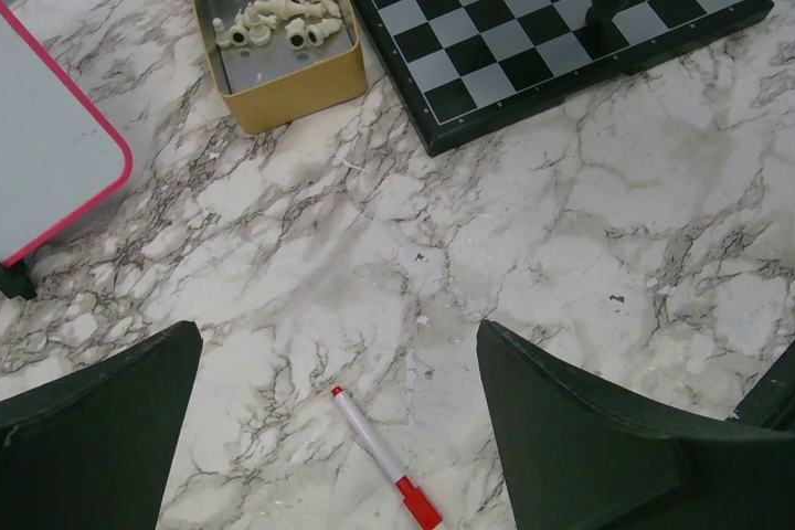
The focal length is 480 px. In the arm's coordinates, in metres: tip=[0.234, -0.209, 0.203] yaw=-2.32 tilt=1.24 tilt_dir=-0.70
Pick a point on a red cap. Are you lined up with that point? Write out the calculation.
Red cap: pixel (419, 505)
Going straight down, the gripper lands at: (387, 395)
Gap right in the picture ≈ 0.020 m
Gap up in the picture ≈ -0.067 m
Picture right, in the arm's axes = (cos(yaw), sin(yaw)) = (cos(-2.32), sin(-2.32)) = (-0.681, -0.732)
Picture up, in the arm's axes = (-sin(yaw), cos(yaw)) = (0.732, -0.681)
Move = gap right · picture right + gap up · picture up = 0.020 · (-0.681, -0.732) + (-0.067) · (0.732, -0.681) = (-0.063, 0.031) m
New position = tip + move = (0.234, -0.209) + (-0.063, 0.031) = (0.171, -0.178) m
Distance to move = √((-0.063)² + 0.031²) = 0.070 m
Lined up (within 0.02 m)? 0.070 ≥ 0.02, so no
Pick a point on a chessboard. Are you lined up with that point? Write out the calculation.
Chessboard: pixel (487, 60)
Going straight down, the gripper lands at: (387, 395)
Gap right in the picture ≈ 0.088 m
Gap up in the picture ≈ 0.252 m
Picture right, in the arm's axes = (cos(yaw), sin(yaw)) = (cos(-2.32), sin(-2.32)) = (-0.681, -0.732)
Picture up, in the arm's axes = (-sin(yaw), cos(yaw)) = (0.732, -0.681)
Move = gap right · picture right + gap up · picture up = 0.088 · (-0.681, -0.732) + 0.252 · (0.732, -0.681) = (0.125, -0.236) m
New position = tip + move = (0.234, -0.209) + (0.125, -0.236) = (0.359, -0.445) m
Distance to move = √(0.125² + (-0.236)²) = 0.267 m
Lined up (within 0.02 m)? 0.267 ≥ 0.02, so no
